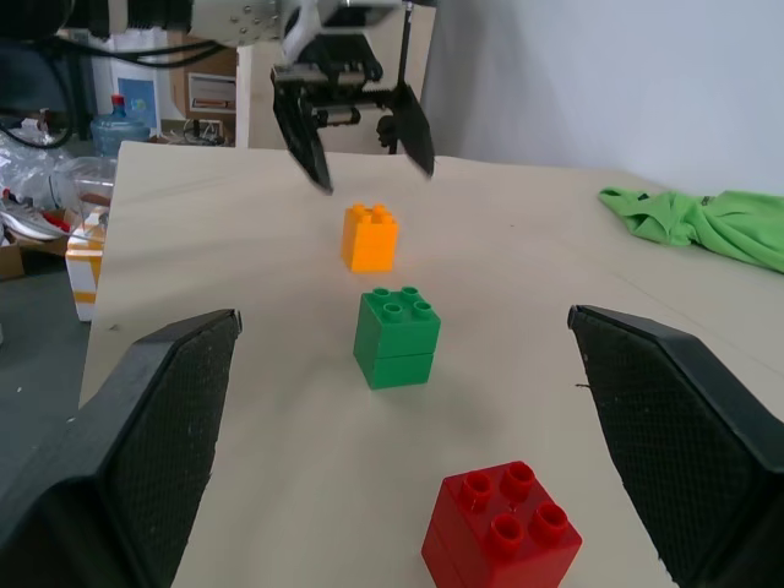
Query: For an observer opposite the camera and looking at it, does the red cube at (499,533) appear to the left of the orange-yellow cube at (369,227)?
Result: Yes
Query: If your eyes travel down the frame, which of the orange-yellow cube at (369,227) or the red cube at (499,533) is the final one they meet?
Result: The red cube
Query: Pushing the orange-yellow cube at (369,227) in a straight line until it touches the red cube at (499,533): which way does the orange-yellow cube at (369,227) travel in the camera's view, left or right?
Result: Right
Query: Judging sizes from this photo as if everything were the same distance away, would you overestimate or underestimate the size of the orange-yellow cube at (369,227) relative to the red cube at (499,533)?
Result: Underestimate
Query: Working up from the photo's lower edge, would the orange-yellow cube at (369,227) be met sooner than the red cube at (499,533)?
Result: No
